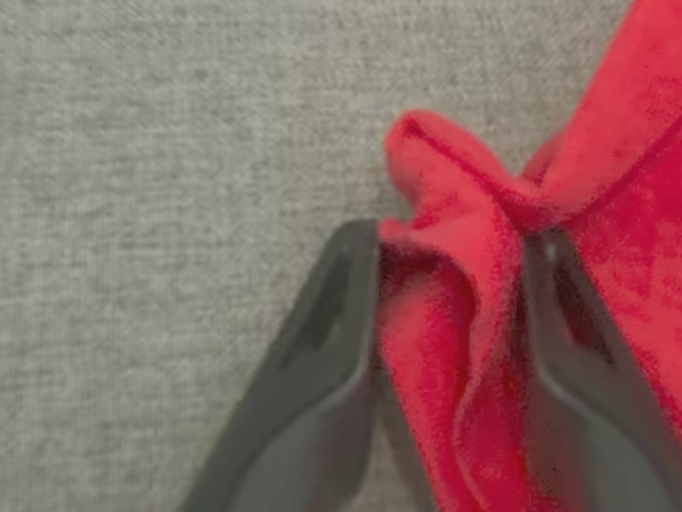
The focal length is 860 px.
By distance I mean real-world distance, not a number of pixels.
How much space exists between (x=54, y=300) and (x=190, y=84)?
32mm

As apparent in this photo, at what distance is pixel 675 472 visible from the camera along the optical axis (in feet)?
0.229

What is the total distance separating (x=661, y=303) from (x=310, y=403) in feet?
0.146

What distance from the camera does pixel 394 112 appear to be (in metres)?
0.111

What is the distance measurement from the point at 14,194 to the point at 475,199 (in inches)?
2.16

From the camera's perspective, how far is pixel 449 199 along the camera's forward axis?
96 mm

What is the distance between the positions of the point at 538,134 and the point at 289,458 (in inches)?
2.27

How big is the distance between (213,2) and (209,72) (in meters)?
0.012

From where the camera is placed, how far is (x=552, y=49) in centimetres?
11.6

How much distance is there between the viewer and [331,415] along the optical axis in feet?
0.249

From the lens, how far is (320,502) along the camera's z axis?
0.071 m

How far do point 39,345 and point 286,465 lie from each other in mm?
39

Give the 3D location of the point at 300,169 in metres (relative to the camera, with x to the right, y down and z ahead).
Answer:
(-0.005, -0.011, 0.107)

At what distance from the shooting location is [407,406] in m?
0.091

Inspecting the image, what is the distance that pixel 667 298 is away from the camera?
3.78 inches

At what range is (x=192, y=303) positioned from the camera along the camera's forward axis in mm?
100

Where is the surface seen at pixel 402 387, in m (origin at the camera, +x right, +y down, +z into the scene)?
(0.007, 0.014, 0.091)

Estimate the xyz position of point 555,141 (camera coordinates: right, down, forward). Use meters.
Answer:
(0.026, -0.014, 0.100)
